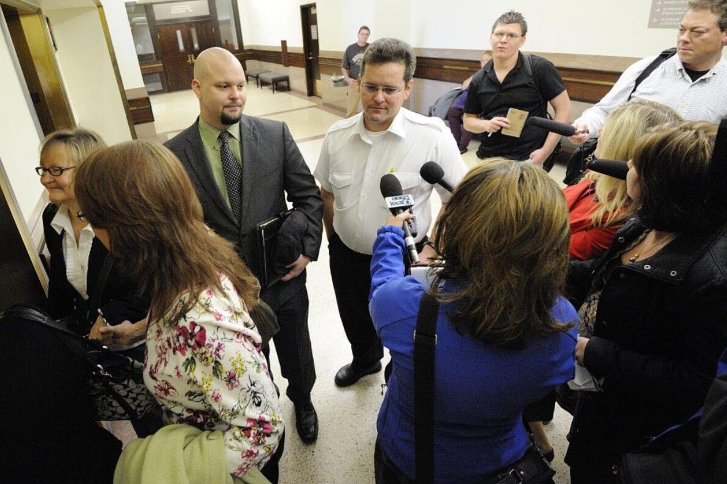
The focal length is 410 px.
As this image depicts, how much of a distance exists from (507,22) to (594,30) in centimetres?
289

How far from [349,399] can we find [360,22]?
22.3 ft

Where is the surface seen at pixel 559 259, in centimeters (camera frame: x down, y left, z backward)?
(3, -38, -80)

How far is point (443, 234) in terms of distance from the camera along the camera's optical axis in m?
0.88

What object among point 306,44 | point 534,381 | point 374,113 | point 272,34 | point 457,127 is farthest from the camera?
point 272,34

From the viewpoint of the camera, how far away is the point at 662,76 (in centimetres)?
220

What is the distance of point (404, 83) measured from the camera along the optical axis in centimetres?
157

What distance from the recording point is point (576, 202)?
1.45 meters

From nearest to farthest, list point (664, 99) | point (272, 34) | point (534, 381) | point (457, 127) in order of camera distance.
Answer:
point (534, 381) < point (664, 99) < point (457, 127) < point (272, 34)

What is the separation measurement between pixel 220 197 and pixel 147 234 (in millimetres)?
620

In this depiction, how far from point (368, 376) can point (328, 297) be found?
792 mm

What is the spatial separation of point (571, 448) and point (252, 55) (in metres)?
14.9

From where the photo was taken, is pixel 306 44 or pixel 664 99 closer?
pixel 664 99

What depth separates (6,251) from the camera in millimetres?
1311

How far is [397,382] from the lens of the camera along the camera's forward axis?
3.07 ft

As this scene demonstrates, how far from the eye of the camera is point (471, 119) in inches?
99.8

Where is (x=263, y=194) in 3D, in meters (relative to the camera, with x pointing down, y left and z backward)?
(-0.18, 0.38, -1.57)

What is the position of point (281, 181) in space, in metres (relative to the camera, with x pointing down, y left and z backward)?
(-0.24, 0.33, -1.64)

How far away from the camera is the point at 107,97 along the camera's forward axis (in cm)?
514

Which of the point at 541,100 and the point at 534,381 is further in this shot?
the point at 541,100

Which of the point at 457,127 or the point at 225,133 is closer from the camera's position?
the point at 225,133

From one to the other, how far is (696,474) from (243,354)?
0.80 meters

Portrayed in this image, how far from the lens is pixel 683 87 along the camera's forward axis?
2.16 meters
